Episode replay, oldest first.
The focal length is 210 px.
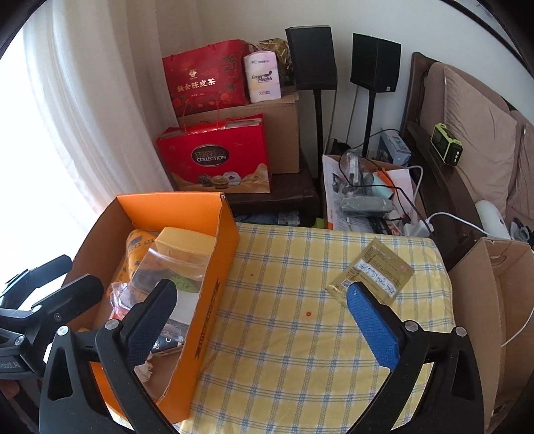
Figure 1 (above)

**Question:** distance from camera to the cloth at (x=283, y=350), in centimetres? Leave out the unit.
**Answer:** 21.5

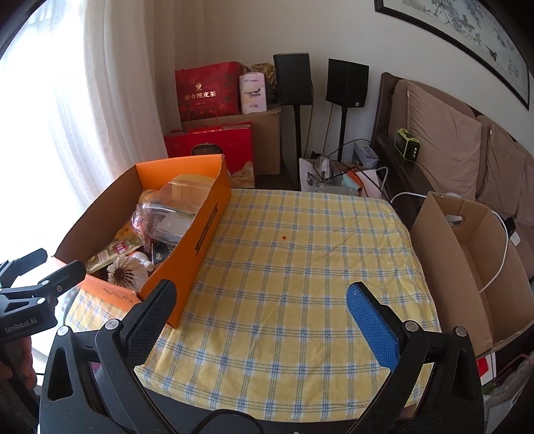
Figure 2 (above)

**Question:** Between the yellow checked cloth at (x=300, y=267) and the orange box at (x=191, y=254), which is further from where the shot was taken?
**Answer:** yellow checked cloth

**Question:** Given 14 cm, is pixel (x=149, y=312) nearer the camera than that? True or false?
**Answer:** true

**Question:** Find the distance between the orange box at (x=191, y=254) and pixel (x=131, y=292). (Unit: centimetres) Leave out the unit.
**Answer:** 9.6

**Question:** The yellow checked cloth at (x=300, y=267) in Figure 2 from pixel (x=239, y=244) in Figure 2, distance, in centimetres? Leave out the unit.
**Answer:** 10.5

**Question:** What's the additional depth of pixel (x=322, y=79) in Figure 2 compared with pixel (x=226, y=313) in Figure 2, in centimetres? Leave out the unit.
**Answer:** 57.9

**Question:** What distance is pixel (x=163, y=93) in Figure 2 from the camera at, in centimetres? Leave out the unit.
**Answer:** 59.4

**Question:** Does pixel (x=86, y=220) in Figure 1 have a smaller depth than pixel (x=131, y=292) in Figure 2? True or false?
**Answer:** false

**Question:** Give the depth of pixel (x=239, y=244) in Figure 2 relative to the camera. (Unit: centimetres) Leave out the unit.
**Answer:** 33.4

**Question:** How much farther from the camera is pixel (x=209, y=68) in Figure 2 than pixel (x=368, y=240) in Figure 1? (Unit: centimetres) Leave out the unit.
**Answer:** 26.2

